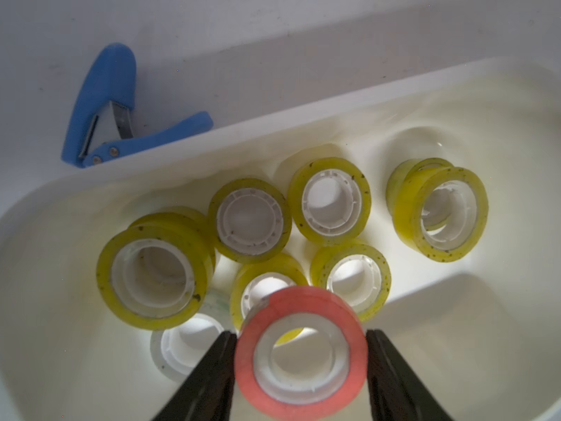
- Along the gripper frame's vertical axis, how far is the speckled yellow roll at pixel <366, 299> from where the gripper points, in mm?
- Down: 27 millimeters
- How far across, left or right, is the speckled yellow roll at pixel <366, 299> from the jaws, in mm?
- Right: 39 millimeters
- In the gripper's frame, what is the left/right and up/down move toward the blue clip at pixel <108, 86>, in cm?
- Left: 9.0 centimeters and up: 8.5 centimeters
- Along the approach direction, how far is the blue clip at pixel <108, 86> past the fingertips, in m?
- 0.059 meters
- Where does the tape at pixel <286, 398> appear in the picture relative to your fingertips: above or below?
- Below
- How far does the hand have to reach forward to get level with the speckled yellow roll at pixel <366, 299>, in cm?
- 4.5 centimeters
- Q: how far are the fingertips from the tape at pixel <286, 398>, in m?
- 0.020 meters
